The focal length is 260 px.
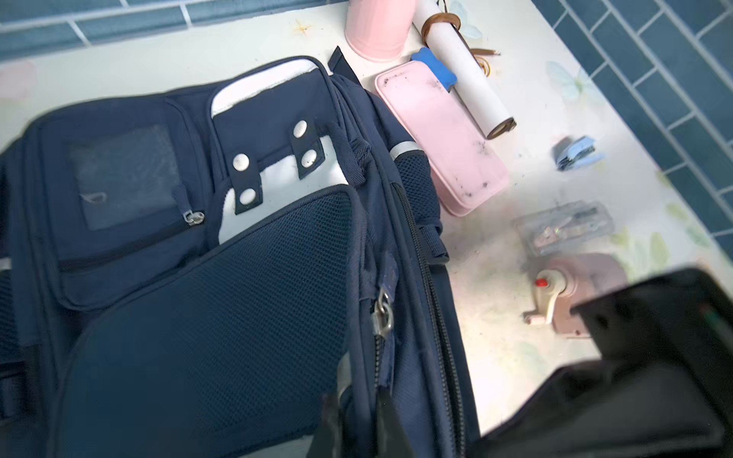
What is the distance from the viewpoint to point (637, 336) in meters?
0.093

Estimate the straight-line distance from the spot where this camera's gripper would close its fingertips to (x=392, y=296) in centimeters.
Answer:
3.8

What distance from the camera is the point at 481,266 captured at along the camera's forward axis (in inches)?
12.53

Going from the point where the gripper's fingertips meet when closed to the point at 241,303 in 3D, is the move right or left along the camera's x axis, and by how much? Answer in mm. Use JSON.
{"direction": "left", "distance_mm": 66}

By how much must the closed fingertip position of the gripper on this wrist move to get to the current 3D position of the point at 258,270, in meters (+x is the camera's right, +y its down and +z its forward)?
(-0.057, -0.039, 0.055)

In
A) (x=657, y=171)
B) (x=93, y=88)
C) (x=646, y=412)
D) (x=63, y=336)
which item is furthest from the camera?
(x=657, y=171)

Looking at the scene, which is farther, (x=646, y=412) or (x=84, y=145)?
(x=84, y=145)

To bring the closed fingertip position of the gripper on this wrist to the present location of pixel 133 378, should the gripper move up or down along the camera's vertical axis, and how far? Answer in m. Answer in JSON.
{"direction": "down", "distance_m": 0.027}

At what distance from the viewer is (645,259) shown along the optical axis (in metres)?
0.374

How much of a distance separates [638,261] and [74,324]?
651mm

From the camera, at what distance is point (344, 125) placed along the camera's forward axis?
0.193 meters

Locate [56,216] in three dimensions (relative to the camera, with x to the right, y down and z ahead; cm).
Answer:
(-25.4, -2.7, 21.7)

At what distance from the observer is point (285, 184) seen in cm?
20.2

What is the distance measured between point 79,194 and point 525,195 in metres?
0.505

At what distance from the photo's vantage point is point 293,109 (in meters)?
0.220

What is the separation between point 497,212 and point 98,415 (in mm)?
425

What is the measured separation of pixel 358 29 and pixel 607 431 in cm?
41.4

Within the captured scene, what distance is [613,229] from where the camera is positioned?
1.239ft

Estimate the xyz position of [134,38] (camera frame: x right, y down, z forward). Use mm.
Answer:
(-287, -256, 333)

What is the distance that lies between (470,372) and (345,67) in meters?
0.376

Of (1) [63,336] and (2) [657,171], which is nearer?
(1) [63,336]

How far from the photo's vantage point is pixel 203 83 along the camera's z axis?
1.068 feet

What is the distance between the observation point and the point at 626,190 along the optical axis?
0.406 meters

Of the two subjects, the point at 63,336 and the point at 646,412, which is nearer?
the point at 646,412

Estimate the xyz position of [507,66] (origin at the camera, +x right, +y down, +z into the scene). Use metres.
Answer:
(0.254, -0.286, 0.432)

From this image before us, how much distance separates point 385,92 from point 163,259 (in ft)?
0.975

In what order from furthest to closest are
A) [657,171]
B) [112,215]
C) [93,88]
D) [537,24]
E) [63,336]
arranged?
[537,24] → [657,171] → [93,88] → [112,215] → [63,336]
